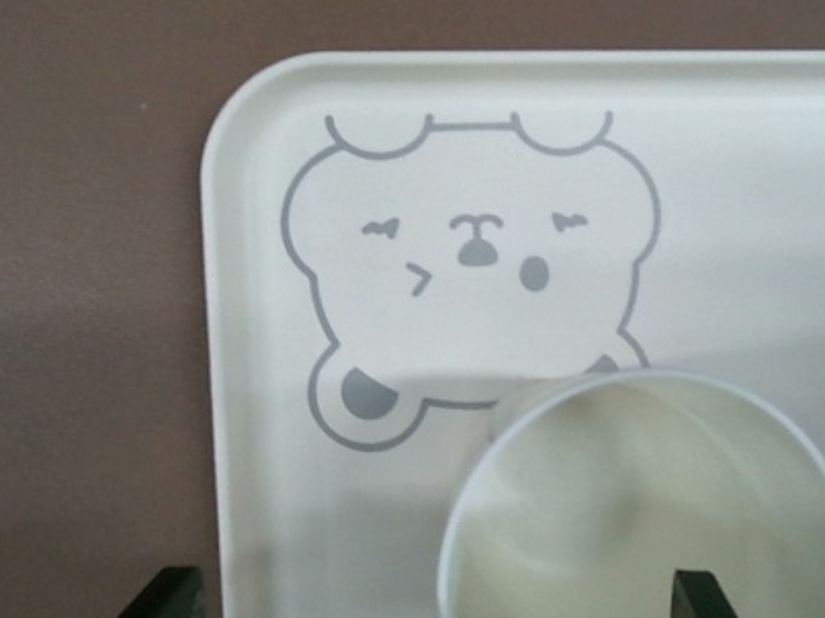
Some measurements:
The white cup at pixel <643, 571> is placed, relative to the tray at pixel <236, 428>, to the right in this shot.
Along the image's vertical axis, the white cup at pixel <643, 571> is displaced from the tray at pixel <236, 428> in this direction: down.
